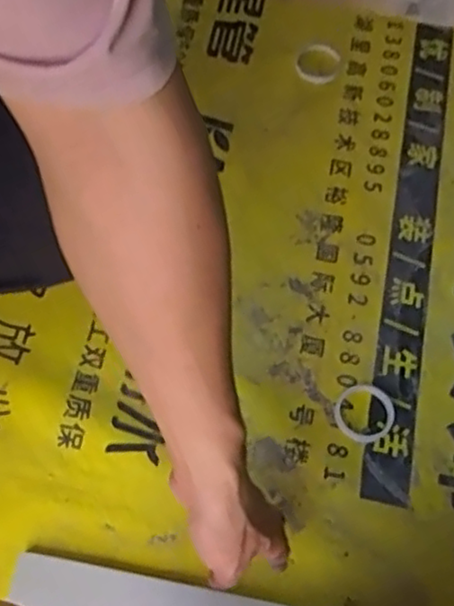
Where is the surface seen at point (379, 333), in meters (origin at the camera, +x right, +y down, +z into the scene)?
(0.160, 0.034, 0.707)

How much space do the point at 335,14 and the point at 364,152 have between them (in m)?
0.204

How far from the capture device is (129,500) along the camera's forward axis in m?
0.611

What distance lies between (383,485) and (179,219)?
403 mm

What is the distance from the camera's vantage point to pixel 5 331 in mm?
683

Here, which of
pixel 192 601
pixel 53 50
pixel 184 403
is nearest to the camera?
pixel 53 50

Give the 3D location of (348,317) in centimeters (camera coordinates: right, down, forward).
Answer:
(12.8, 1.8, 71.3)

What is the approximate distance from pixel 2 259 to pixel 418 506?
441 mm

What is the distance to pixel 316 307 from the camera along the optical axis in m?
0.716

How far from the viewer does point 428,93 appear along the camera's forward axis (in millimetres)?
848

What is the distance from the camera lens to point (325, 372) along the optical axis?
26.91 inches

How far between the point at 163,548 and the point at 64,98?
16.86 inches

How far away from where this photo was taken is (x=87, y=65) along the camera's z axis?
0.959 feet

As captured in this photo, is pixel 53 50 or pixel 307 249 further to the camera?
pixel 307 249

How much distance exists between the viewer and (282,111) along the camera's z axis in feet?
2.730

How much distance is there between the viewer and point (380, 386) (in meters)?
0.679

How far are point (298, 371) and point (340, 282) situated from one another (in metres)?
0.115

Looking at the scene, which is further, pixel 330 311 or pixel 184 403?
pixel 330 311

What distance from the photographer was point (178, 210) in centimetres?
33.9

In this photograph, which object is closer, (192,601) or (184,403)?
(184,403)

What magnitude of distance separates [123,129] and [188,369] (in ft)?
0.453

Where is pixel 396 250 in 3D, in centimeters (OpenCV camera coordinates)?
(18.5, -5.5, 75.5)

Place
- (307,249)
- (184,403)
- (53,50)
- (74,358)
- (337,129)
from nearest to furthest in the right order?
(53,50)
(184,403)
(74,358)
(307,249)
(337,129)
